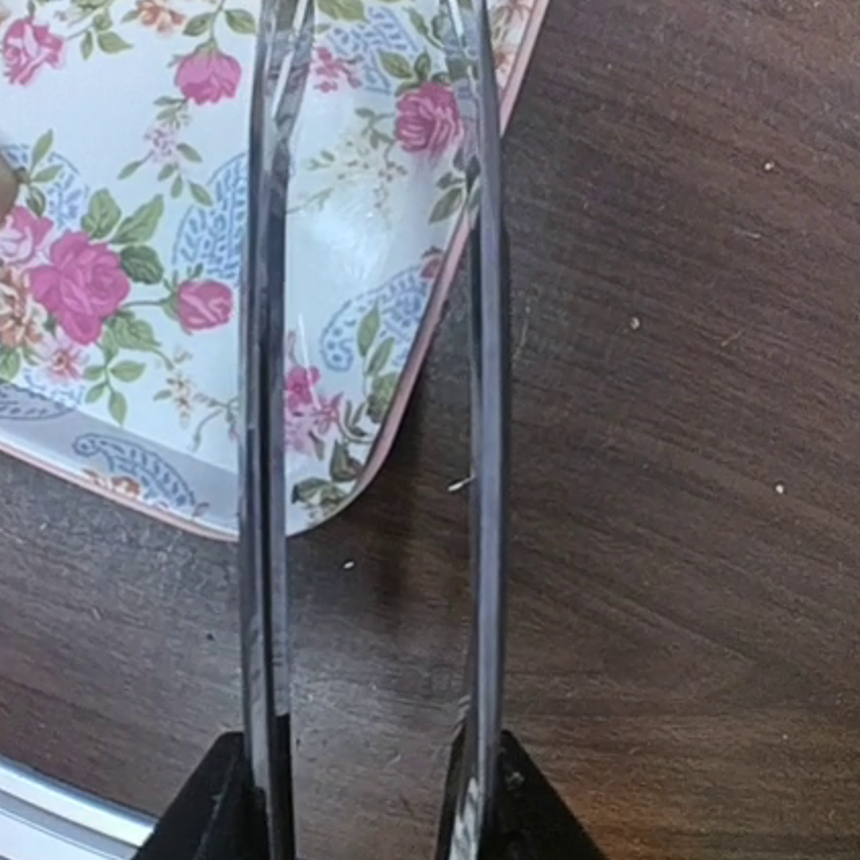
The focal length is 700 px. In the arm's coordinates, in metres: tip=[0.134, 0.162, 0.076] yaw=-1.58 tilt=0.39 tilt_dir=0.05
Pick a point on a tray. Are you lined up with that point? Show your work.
Tray: at (74, 344)
Where the gripper would land: (372, 609)
Error right in the image ~ -0.069 m
Error up in the image ~ 0.065 m
Image right, in the arm's axes = (cos(yaw), sin(yaw)) = (cos(-1.58), sin(-1.58)) = (-0.009, -1.000)
Image up, in the arm's axes = (-sin(yaw), cos(yaw)) = (1.000, -0.009)
Move = error right * image right + error up * image up = -0.069 * (-0.009, -1.000) + 0.065 * (1.000, -0.009) = (0.066, 0.068) m
Goal = tip + move = (0.134, 0.162) + (0.066, 0.068) = (0.200, 0.230) m
Length of the move = sqrt(0.066**2 + 0.068**2) = 0.095 m
Lined up (within 0.02 m)? 0.095 >= 0.02, so no
